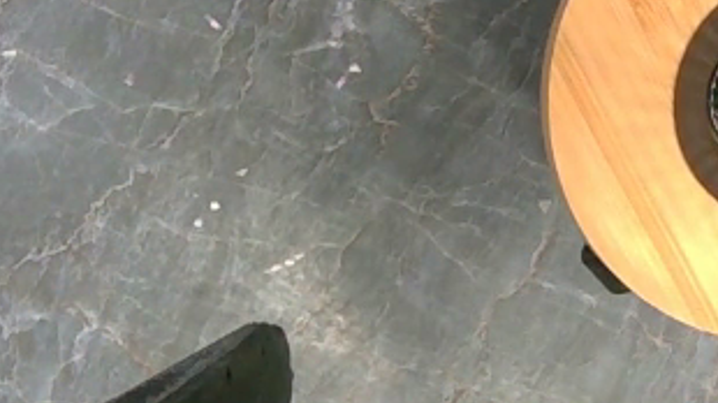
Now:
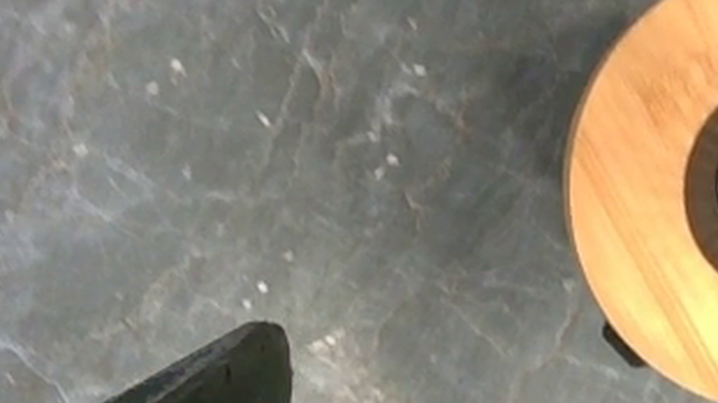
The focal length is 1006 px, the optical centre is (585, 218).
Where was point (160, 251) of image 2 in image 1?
[102, 165]
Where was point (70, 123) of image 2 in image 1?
out of view
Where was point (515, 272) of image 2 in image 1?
[487, 191]
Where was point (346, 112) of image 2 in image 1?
[304, 16]
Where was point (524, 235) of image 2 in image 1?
[497, 152]
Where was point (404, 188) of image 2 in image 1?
[367, 100]
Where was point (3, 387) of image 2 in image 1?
out of view
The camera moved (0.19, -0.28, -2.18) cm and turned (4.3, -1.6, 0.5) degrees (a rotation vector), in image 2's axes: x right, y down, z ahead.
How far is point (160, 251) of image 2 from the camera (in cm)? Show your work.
Same point in image 1: (102, 165)
Lens distortion: small
Corrected for the turn = (102, 165) rotated by (-4.3, 1.6, -0.5) degrees = (136, 245)
Disparity in x = 136 − 160 = -24 px
Pixels from centre = 136 − 585 = -449 px
Depth = (focal length × move right − pixels from centre × move ahead) ÷ disparity = (1006 × 0.19 − (-449) × (-2.18)) ÷ (-24) = (191.14 − 978.82) ÷ (-24) = -787.68 ÷ (-24) = 32.8 cm
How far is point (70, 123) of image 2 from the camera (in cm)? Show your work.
Same point in image 1: out of view, so can't triangulate
Estimated depth ≈ 32.0 cm
